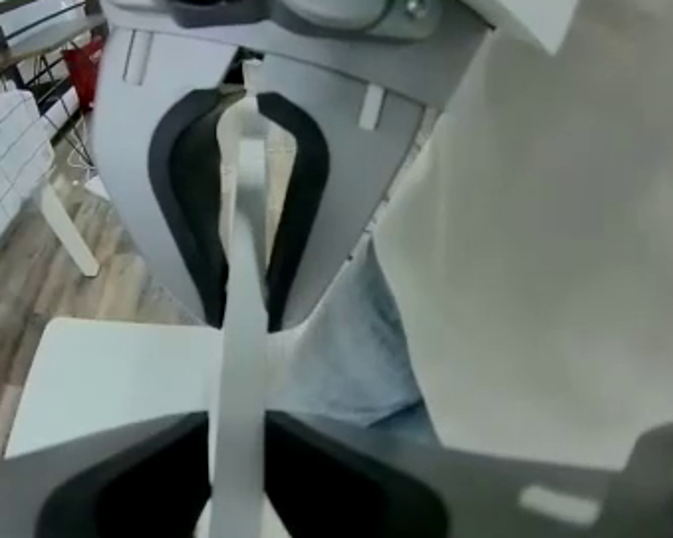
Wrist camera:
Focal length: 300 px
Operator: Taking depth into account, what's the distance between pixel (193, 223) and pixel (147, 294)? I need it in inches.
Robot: 40.9
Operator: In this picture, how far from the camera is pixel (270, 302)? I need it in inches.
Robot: 4.8
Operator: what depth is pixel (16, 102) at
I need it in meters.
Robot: 0.377
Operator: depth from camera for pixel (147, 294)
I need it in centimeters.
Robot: 93.1
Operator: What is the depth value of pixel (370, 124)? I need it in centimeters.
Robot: 10.2
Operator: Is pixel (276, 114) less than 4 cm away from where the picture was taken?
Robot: No
